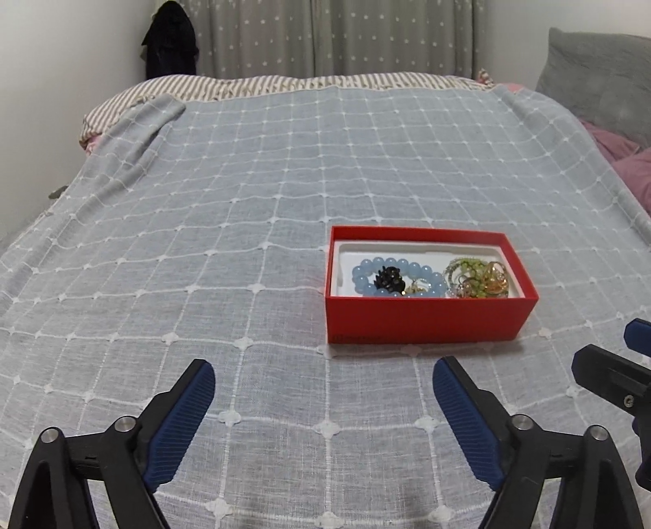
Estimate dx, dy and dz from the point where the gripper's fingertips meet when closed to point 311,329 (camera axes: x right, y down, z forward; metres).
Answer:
(-0.012, 0.015, 0.131)

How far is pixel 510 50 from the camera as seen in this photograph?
1301 mm

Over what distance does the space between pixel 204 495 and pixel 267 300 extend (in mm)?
189

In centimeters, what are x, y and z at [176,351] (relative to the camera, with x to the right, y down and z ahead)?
(-13.5, 7.1, 24.1)

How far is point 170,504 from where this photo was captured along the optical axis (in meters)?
0.14

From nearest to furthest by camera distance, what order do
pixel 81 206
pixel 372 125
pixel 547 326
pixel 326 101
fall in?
pixel 547 326
pixel 81 206
pixel 372 125
pixel 326 101

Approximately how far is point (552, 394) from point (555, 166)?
0.62 m

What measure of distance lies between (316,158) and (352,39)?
6.078ft

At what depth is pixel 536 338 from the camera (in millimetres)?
232

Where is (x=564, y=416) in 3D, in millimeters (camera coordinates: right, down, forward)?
(198, 119, 166)

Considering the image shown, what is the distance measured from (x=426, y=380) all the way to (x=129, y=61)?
2.66 m

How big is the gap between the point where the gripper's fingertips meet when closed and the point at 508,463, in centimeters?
9.1

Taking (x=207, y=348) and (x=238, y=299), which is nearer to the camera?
(x=207, y=348)

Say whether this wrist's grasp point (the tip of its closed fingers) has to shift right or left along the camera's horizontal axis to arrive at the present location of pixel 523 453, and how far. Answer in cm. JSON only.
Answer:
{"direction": "right", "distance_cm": 5.0}

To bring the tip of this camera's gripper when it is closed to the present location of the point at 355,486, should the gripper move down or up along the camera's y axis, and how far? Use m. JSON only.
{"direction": "down", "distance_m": 0.102}

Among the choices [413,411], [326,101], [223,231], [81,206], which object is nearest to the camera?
[413,411]

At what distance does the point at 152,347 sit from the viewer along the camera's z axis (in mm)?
243

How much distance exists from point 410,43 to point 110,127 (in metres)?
2.06

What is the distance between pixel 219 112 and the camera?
2.542 feet

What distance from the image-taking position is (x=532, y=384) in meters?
0.20

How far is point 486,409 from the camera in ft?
0.24

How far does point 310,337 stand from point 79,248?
0.46 metres

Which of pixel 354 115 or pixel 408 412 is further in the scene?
pixel 354 115

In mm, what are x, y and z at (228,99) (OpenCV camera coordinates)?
(-311, -554, 803)

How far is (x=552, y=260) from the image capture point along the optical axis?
0.32m

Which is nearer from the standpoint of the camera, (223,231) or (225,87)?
(223,231)

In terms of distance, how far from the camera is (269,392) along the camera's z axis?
0.698ft
